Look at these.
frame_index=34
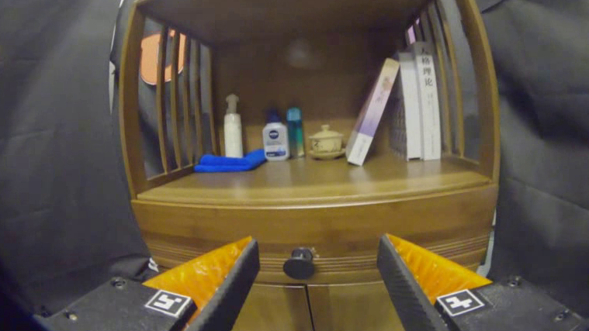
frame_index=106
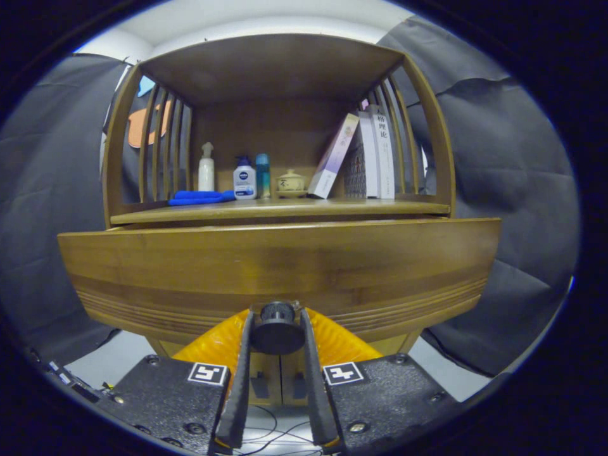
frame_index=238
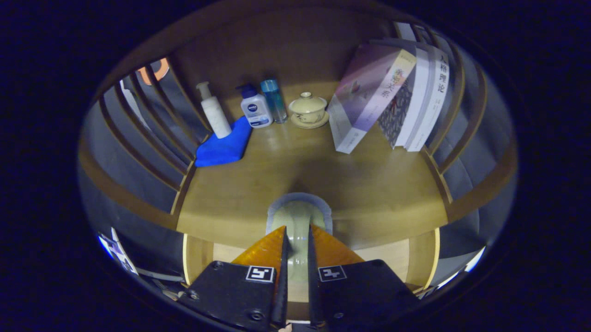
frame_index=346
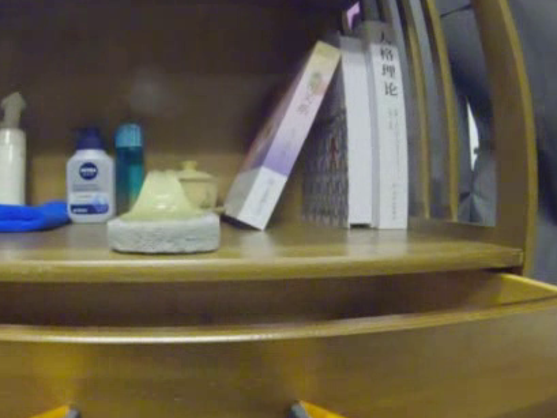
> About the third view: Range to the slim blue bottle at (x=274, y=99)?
In camera coordinates, the slim blue bottle at (x=274, y=99) has a depth of 29.1 centimetres.
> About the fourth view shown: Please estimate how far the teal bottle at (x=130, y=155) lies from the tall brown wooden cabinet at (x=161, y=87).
The straight-line distance between the teal bottle at (x=130, y=155) and the tall brown wooden cabinet at (x=161, y=87) is 12.7 centimetres.
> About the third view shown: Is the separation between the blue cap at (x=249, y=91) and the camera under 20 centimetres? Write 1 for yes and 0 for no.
0
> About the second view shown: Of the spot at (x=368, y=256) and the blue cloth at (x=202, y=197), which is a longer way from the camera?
Between the blue cloth at (x=202, y=197) and the spot at (x=368, y=256), the one that lies farther from the camera is the blue cloth at (x=202, y=197).
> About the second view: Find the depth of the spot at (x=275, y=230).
The range from the camera to the spot at (x=275, y=230) is 13.4 centimetres.
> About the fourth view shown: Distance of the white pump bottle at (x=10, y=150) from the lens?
Seen from the camera, the white pump bottle at (x=10, y=150) lies at a depth of 46.9 centimetres.
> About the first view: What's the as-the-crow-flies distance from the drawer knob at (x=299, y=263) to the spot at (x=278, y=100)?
The real-world distance between the drawer knob at (x=299, y=263) and the spot at (x=278, y=100) is approximately 48.1 centimetres.
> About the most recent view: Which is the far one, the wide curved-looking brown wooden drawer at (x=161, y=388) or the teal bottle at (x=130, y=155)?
In terms of distance to the camera, between the wide curved-looking brown wooden drawer at (x=161, y=388) and the teal bottle at (x=130, y=155) the larger belongs to the teal bottle.
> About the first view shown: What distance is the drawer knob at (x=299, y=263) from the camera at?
The drawer knob at (x=299, y=263) has a depth from the camera of 26.9 centimetres.
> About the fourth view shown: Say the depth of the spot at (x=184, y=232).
The z-distance from the camera to the spot at (x=184, y=232) is 26.3 centimetres.
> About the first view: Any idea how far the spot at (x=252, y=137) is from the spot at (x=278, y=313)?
A string stretched from the spot at (x=252, y=137) to the spot at (x=278, y=313) would measure 48.9 centimetres.
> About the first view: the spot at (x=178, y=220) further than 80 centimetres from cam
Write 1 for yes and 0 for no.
0
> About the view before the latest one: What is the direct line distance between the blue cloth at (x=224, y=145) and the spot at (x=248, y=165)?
Taking depth into account, the blue cloth at (x=224, y=145) and the spot at (x=248, y=165) are 8.7 centimetres apart.
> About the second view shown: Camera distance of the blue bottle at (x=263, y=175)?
The blue bottle at (x=263, y=175) sits 52.6 centimetres from the camera.
